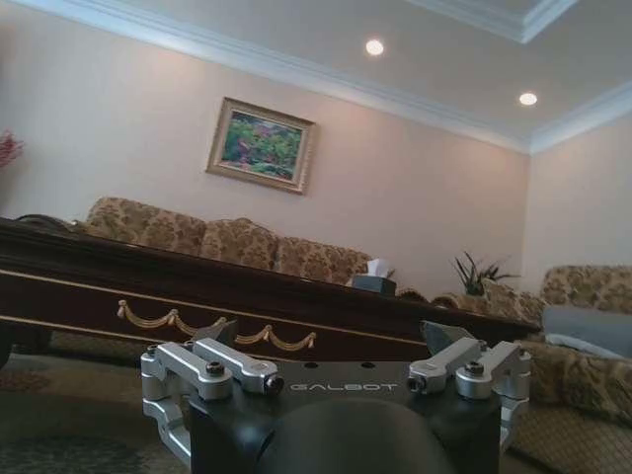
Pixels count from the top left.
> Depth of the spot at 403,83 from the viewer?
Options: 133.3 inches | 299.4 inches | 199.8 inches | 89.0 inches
133.3 inches
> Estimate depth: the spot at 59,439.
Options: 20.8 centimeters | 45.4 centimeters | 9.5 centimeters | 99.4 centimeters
99.4 centimeters
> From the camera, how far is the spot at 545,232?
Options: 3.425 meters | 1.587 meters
3.425 meters
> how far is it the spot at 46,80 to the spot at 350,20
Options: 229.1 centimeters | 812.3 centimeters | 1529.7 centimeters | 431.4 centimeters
229.1 centimeters
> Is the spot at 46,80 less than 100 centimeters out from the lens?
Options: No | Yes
No
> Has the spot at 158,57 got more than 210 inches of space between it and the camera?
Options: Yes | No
No
